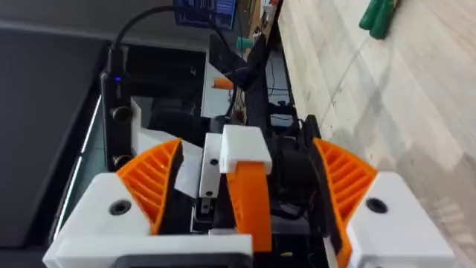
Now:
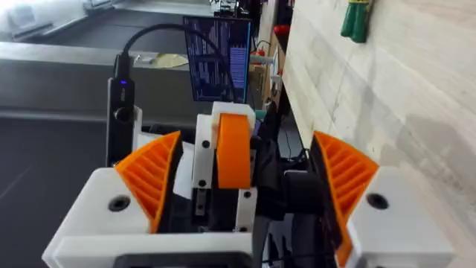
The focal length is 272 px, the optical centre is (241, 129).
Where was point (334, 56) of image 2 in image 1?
[344, 32]
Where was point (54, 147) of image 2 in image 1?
[20, 64]
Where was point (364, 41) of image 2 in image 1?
[383, 38]
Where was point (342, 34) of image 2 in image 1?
[361, 25]
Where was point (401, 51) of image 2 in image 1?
[422, 75]
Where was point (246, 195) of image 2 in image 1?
hidden
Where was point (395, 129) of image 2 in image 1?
[398, 150]
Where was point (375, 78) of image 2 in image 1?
[388, 87]
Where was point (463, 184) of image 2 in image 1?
[451, 234]
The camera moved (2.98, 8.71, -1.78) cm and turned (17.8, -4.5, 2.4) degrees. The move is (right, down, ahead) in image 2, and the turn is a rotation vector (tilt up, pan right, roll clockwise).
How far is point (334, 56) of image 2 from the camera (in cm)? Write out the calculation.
Same point in image 1: (344, 32)
Lens distortion: small
With the camera's turn undone = (344, 32) rotated by (-17.8, 4.5, -2.4) degrees = (360, 114)
Parallax in y = 114 − 56 = 58 px
Pixels from centre = 114 − 129 = -15 px
Depth = (focal length × move down − pixels from centre × move ahead) / parallax = (272 × 8.71 − (-15) × (-1.78)) / 58 = (2369.12 − 26.7) / 58 = 2342.42 / 58 = 40.4 cm
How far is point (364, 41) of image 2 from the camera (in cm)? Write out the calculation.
Same point in image 1: (383, 38)
Lens distortion: small
With the camera's turn undone = (383, 38) rotated by (-17.8, 4.5, -2.4) degrees = (400, 118)
Parallax in y = 118 − 41 = 77 px
Pixels from centre = 118 − 129 = -11 px
Depth = (focal length × move down − pixels from centre × move ahead) / parallax = (272 × 8.71 − (-11) × (-1.78)) / 77 = (2369.12 − 19.58) / 77 = 2349.54 / 77 = 30.5 cm
